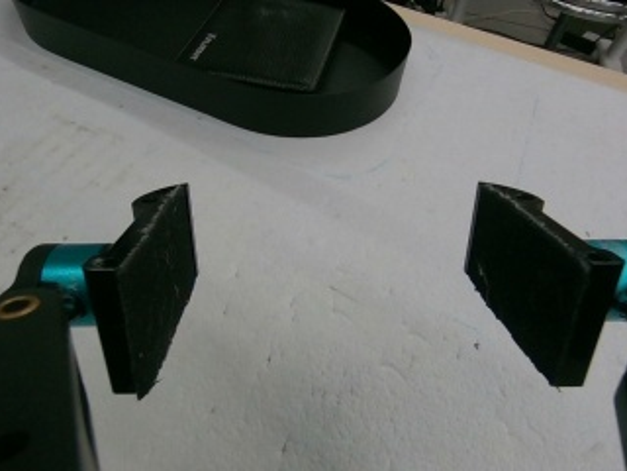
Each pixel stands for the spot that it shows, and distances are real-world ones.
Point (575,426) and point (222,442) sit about 13.0 centimetres from each other.
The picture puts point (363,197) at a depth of 22.6 centimetres.
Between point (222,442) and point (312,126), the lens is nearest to point (222,442).
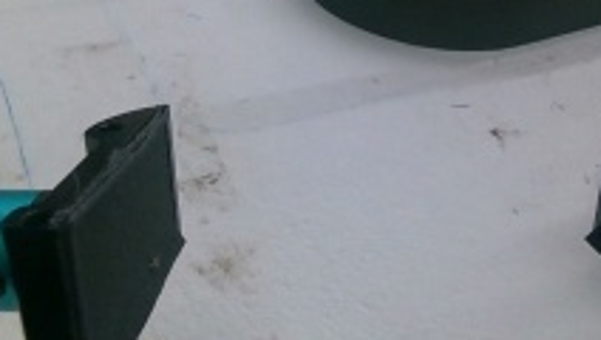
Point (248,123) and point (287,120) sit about 1.6 centimetres from each other.
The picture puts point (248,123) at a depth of 24.3 centimetres.
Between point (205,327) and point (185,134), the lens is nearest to point (205,327).
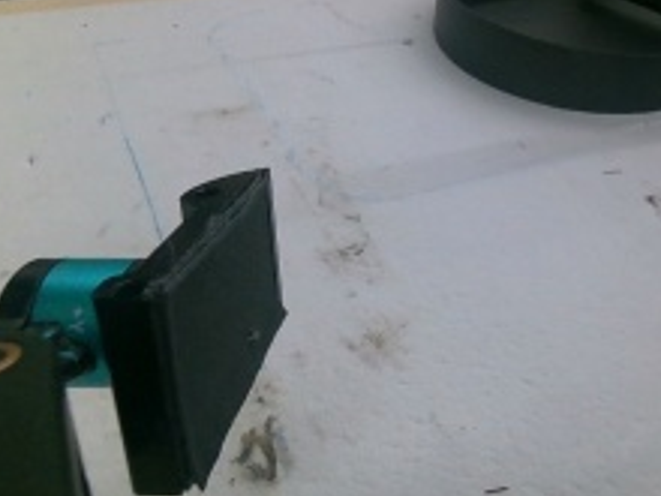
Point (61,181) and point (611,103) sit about 22.6 centimetres from each other.
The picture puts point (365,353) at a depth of 18.8 centimetres.
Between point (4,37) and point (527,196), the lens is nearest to point (527,196).
